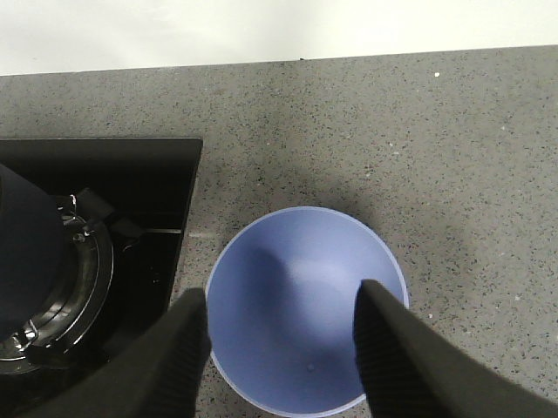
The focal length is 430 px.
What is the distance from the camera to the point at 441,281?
36.4 centimetres

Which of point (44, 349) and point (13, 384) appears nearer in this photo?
point (44, 349)

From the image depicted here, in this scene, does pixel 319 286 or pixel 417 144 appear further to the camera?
pixel 417 144

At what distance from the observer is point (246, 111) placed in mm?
480

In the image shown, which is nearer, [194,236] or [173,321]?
[173,321]

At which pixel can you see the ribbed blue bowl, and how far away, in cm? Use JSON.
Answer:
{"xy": [308, 309], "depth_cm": 36.5}

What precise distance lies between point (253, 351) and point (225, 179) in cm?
18.8

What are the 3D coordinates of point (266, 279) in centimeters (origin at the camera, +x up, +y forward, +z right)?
(-6.9, 37.2, -1.4)

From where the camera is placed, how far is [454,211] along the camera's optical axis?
0.386 meters

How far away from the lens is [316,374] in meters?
0.322

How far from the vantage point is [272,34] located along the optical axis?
0.466m

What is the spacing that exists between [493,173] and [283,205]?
197 mm

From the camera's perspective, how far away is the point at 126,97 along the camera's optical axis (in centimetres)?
52.3

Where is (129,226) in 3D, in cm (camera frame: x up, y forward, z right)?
(-2.8, 44.2, -15.8)

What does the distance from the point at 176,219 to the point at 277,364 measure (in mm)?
184

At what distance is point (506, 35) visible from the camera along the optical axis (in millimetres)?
438

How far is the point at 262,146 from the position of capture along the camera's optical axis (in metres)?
0.457

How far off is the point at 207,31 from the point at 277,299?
29.9 centimetres
